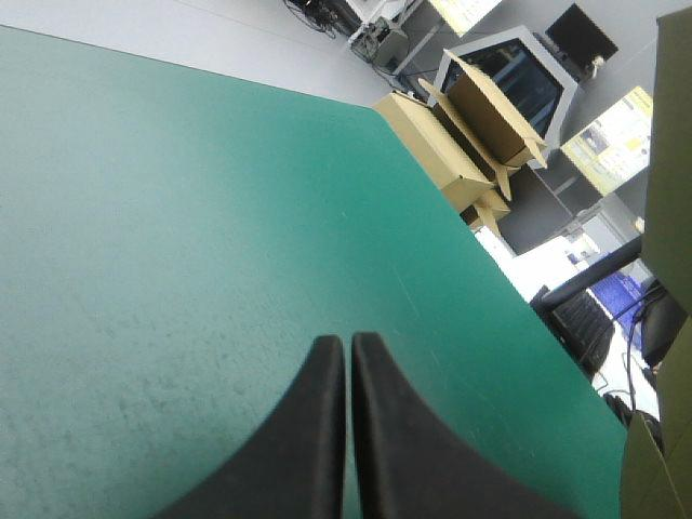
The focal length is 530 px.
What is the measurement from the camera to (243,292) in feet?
1.345

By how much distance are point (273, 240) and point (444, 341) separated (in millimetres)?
233

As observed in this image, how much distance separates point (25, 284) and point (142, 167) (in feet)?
0.497

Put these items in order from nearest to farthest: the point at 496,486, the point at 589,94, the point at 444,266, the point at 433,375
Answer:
the point at 496,486, the point at 433,375, the point at 444,266, the point at 589,94

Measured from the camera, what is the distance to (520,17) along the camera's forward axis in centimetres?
388.6

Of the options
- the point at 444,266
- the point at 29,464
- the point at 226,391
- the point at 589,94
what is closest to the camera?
the point at 29,464

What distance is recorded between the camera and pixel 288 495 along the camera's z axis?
0.203 ft

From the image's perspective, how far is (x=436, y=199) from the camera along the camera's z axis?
2.872ft

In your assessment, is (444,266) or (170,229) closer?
(170,229)

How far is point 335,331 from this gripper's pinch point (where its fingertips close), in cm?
34.4

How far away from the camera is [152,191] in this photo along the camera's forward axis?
41.0 centimetres

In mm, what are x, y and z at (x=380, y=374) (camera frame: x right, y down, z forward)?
(7, 25, 96)

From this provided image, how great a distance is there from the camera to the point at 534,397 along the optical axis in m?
0.650

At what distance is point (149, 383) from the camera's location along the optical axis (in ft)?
1.009

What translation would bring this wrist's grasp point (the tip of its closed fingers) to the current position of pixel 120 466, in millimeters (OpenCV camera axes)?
(-112, 85, 149)

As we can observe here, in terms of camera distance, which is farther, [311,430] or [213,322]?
[213,322]

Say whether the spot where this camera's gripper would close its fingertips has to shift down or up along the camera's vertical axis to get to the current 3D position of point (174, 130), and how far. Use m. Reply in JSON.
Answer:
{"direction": "up", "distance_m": 0.124}

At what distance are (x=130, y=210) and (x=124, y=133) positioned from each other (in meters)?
0.085

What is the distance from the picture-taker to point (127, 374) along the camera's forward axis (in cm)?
30.2

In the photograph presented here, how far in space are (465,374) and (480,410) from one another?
0.039 m

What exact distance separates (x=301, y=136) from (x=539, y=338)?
18.01 inches

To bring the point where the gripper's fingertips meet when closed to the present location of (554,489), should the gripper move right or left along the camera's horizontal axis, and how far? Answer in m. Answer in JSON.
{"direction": "right", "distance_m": 0.211}

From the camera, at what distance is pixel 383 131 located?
35.39 inches

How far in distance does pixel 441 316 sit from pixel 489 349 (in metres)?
0.083

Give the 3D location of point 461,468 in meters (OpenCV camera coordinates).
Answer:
(0.015, 0.030, 0.068)

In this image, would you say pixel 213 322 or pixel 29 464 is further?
pixel 213 322

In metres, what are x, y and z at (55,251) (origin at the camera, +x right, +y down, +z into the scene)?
(-0.169, 0.011, 0.319)
